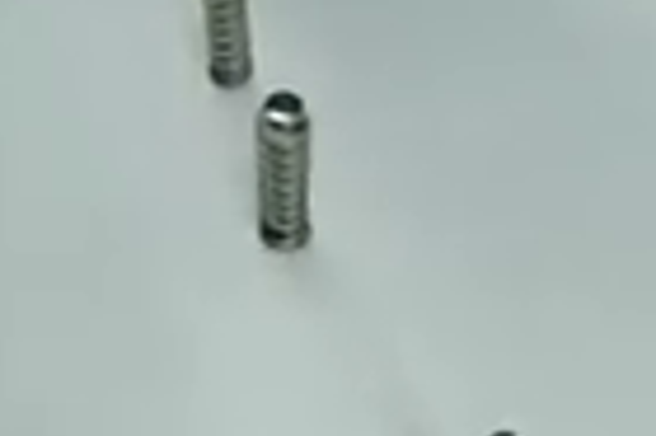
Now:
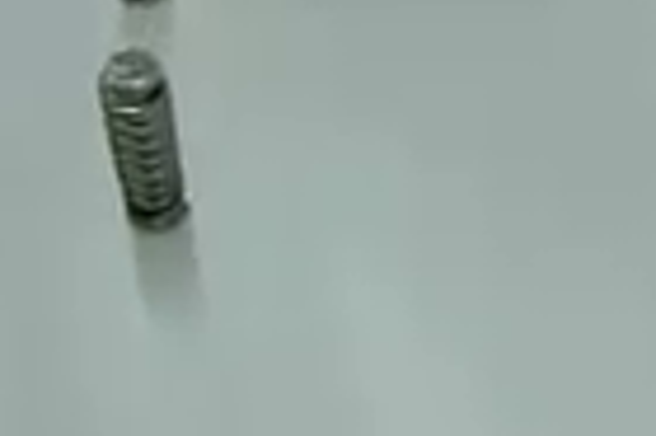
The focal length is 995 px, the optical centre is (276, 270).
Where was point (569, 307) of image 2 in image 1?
[617, 270]
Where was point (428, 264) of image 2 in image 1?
[504, 254]
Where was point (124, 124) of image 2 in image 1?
[273, 157]
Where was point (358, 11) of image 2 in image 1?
[403, 79]
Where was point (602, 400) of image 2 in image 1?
out of view
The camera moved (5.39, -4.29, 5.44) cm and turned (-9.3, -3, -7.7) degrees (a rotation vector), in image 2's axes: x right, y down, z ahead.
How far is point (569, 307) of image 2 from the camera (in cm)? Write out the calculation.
In image 1: (617, 270)
Lens distortion: too large to triangulate
Depth ≈ 24.5 cm
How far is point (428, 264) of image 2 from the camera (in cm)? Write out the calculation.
In image 1: (504, 254)
Lens distortion: small
Without the rotation = (504, 254) rotated by (9.3, 3, 7.7) degrees = (574, 125)
Parallax in x = 574 − 428 = 146 px
Pixels from centre = 574 − 276 = 298 px
Depth = (focal length × move right − pixels from centre × move ahead) / parallax = (995 × 5.39 − 298 × 5.44) / 146 = (5363.05 − 1621.12) / 146 = 3741.93 / 146 = 25.6 cm
